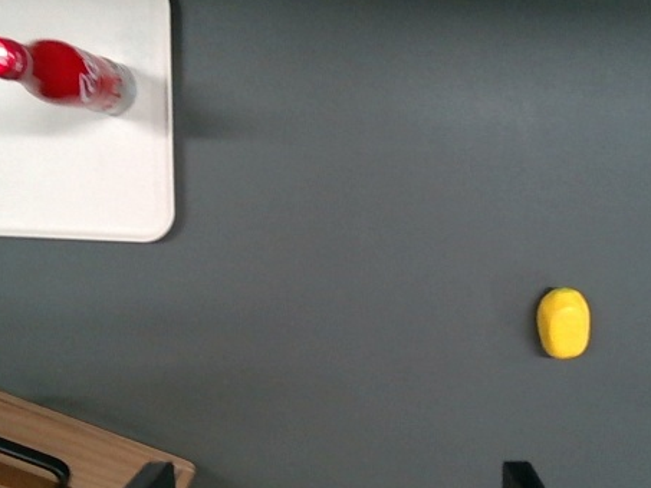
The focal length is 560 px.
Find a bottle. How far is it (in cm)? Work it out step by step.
Location: (62, 73)
Opposite edges: (43, 100), (65, 43)
Size in the image = sqrt((65 - 43)^2 + (100 - 43)^2) = 61 px
Real size ≈ 4.9 cm
Depth = focal length * real size / size in the image = 560 * 4.9 / 61 = 45.0 cm
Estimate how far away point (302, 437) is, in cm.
65.0
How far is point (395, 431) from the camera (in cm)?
65.3
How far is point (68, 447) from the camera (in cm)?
58.5
